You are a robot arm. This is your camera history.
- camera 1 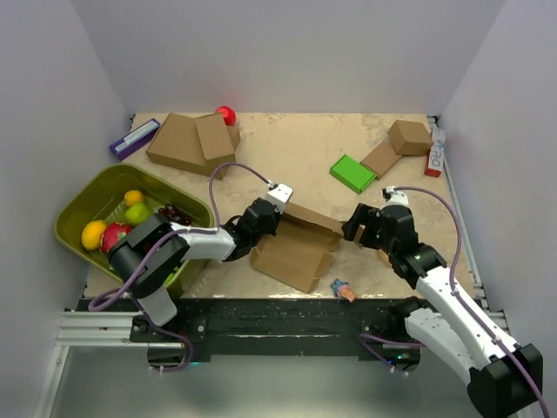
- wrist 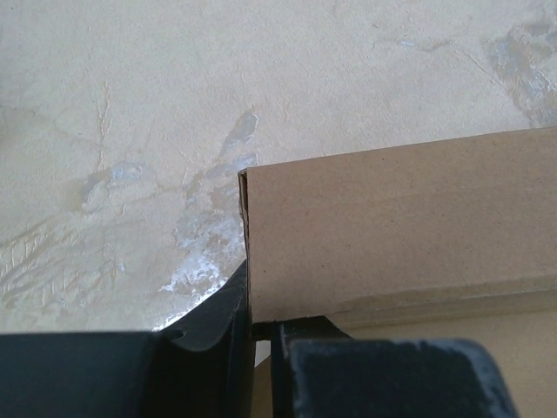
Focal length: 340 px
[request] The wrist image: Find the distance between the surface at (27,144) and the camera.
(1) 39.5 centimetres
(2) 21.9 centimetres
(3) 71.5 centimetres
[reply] (2)
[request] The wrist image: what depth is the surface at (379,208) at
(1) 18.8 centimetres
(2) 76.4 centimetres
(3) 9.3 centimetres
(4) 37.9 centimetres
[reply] (3)
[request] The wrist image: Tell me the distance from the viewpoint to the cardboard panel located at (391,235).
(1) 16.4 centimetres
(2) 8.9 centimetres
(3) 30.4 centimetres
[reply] (2)
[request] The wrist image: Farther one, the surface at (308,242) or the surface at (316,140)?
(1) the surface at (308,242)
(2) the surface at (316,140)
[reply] (2)
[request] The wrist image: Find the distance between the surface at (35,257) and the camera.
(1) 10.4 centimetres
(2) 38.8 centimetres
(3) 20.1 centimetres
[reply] (3)
